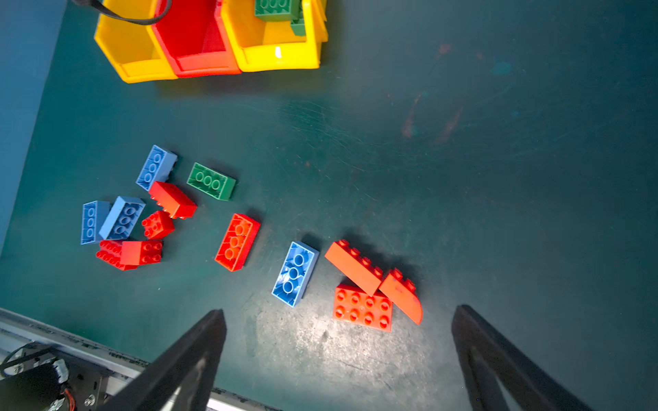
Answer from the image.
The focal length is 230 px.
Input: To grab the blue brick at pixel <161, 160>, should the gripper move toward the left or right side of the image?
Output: left
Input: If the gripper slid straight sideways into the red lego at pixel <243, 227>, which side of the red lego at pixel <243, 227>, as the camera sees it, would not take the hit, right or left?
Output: left
